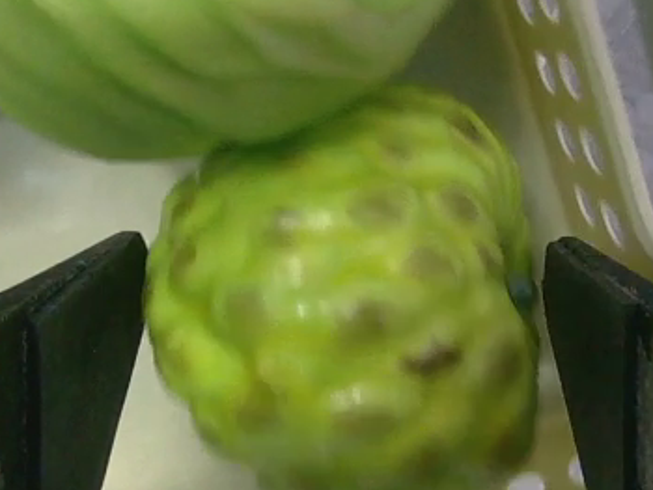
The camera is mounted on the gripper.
Is the perforated pale-green basket at [584, 166] nearer the camera than pixel [420, 364], or is it the reverse?
Pixel [420, 364].
Is the bumpy light-green ball at [346, 293] nearer the camera than pixel [97, 239], or is it the reverse?
The bumpy light-green ball at [346, 293].
From where this photo was taken, how far away is pixel [155, 30], in mm? No need to be exact. Write numbers in words.
Eighty-six millimetres.
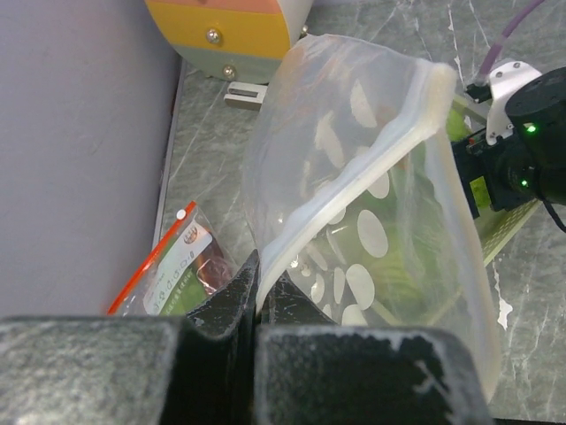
Is pixel [79, 373] nearer the camera than pixel [80, 193], or is it the reverse?
Pixel [79, 373].
Is pixel [30, 161] nearer the camera than pixel [367, 176], or is it the reverse?
Pixel [367, 176].
From where this photo was taken, how far away is pixel [546, 104], in mm? No need to be exact. Write numbers in words.
Two hundred sixty-four millimetres.
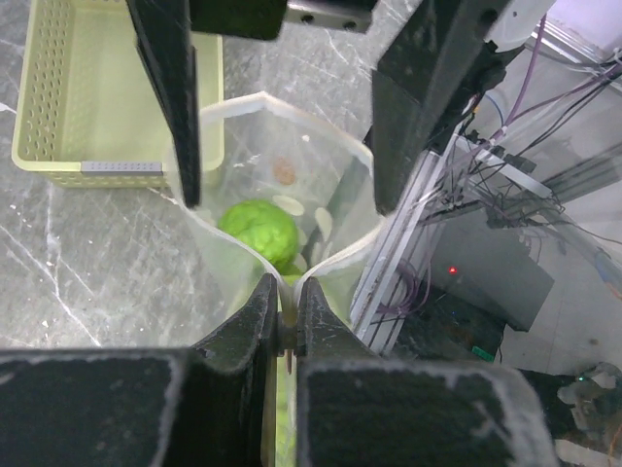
Is the zip-top bag at [342, 261] nearer the camera than pixel [309, 297], or is it the reverse?
Pixel [309, 297].
Is pixel [579, 252] nearer the camera than pixel [334, 34], or is it the reverse?
Pixel [334, 34].
From where this photo was taken, how far away is pixel [257, 297], in mm? No need to be exact. Write numbers in words.
One hundred twenty-two millimetres.
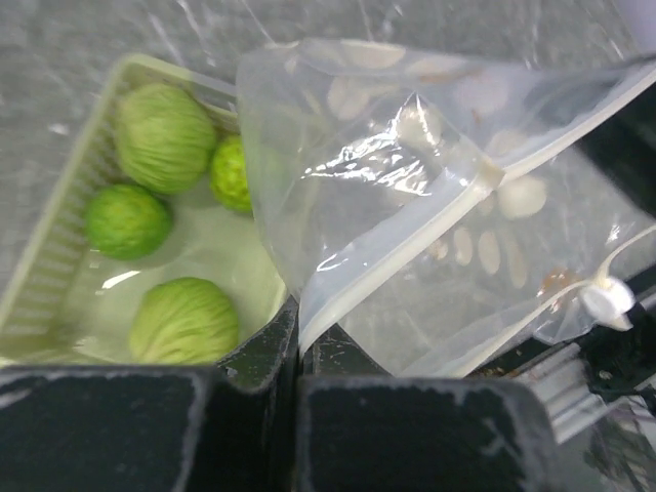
Is the basket at [41, 277] nearer the camera than pixel [65, 145], or is it the reverse?
The basket at [41, 277].
Is pixel [77, 397] nearer the camera than pixel [569, 49], or is it the reverse?
Pixel [77, 397].
From where this photo was taken, how far away is pixel [106, 229], in mm? No need to be exact. Write numbers in words.
Three hundred fifty-four millimetres.
